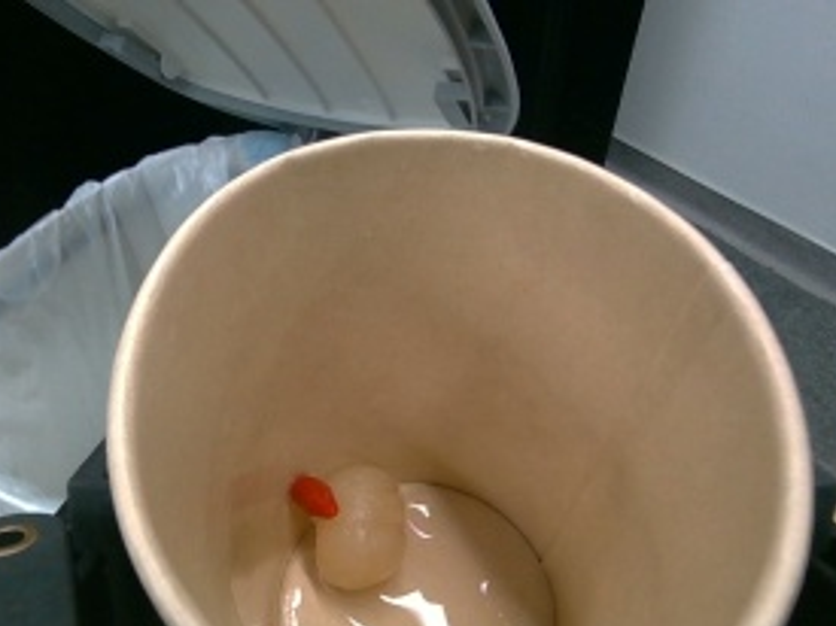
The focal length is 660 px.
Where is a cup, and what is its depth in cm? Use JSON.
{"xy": [433, 311], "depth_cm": 12.5}
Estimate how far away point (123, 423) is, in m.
0.07
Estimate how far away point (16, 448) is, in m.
0.29
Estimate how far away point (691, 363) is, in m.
0.09
